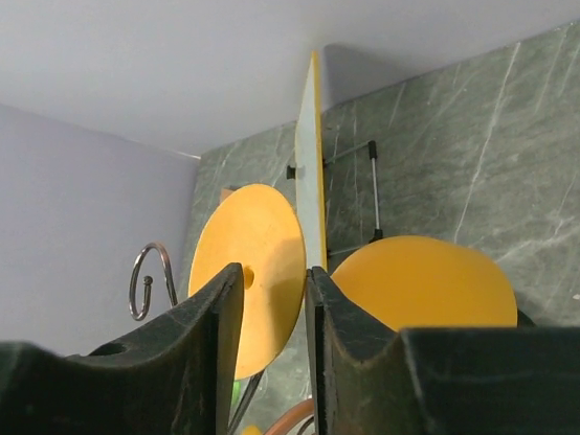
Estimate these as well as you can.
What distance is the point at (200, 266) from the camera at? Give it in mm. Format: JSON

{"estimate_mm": 178}

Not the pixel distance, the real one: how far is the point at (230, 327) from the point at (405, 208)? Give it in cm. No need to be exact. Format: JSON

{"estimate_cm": 44}

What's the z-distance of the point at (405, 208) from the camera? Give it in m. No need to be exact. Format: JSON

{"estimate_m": 0.52}

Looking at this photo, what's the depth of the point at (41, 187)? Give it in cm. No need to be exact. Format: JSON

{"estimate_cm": 86}

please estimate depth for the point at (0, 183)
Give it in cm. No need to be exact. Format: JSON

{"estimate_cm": 82}

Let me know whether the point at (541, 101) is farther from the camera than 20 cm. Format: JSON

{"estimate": true}

